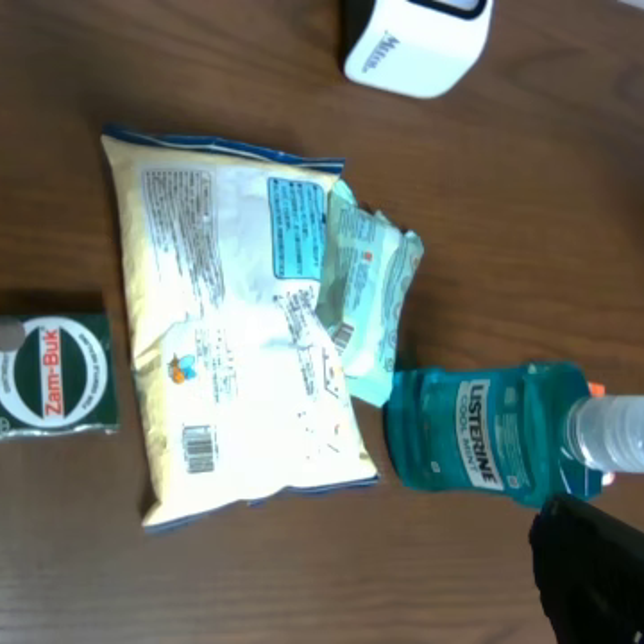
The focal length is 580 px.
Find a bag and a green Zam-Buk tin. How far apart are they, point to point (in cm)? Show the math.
Bag: pixel (229, 340), depth ≈ 30.6 cm
Green Zam-Buk tin: pixel (47, 374), depth ≈ 29.0 cm
Offset in the image plane ≈ 9.2 cm
Depth offset = 30.6 − 29.0 = 1.6 cm
Distance = √(offset in the image plane² + depth offset²) = √(9.2² + 1.6²) = 9.3 cm
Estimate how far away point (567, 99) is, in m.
0.50
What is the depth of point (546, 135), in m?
0.48
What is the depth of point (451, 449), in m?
0.32
